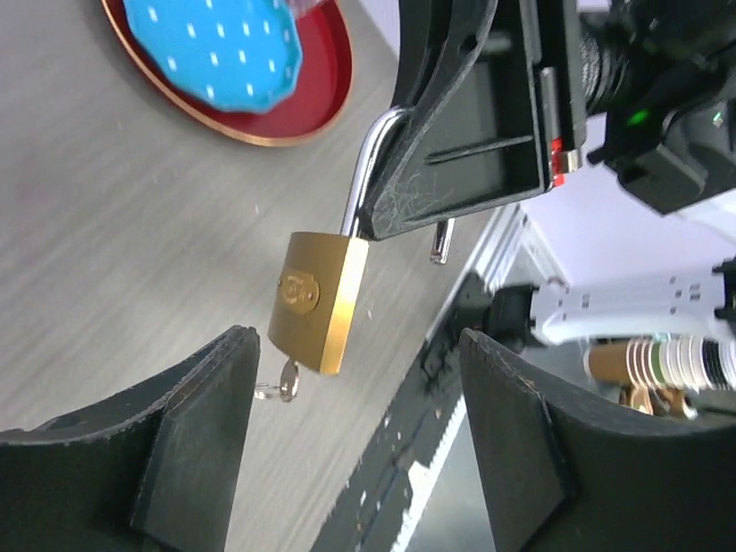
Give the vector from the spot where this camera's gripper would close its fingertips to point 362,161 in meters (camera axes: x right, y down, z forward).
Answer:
(0.001, -0.062, 0.021)

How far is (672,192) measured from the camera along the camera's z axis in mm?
265

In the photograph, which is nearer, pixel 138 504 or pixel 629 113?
pixel 138 504

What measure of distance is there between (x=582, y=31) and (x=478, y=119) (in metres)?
0.074

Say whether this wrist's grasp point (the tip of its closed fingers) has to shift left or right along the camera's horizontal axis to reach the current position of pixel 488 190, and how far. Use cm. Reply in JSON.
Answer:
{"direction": "right", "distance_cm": 5.4}

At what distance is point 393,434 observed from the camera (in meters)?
0.581

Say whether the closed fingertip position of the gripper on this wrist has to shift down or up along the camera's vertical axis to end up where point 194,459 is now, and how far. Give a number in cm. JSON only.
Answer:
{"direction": "down", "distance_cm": 1.9}

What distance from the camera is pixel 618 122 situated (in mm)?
260

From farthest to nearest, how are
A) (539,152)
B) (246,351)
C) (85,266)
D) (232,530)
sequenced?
(232,530)
(85,266)
(539,152)
(246,351)

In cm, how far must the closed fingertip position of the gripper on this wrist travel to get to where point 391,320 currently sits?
46.3

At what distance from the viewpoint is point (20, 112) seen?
37.6cm

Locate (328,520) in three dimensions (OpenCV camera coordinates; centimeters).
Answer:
(-4.6, 27.1, 50.3)

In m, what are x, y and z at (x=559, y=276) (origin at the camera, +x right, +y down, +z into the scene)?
(0.386, -0.004, 0.913)

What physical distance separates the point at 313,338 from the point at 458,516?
583 mm

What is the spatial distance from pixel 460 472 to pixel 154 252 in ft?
1.645

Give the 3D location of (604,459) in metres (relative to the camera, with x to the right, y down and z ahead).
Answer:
(0.032, 0.025, 0.061)

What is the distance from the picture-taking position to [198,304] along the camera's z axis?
1.468 feet

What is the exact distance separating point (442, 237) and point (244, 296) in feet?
1.060

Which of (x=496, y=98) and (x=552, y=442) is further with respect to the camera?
(x=496, y=98)

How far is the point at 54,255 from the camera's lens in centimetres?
37.6

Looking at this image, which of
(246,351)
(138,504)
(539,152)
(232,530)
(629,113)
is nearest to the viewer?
(138,504)

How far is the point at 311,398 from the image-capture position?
513 millimetres

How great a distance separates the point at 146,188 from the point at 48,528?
433 millimetres

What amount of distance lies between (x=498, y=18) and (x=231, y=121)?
37.9 centimetres

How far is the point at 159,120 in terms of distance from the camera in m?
0.450

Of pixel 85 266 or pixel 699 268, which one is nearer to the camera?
pixel 85 266

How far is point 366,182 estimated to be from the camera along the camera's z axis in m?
0.169
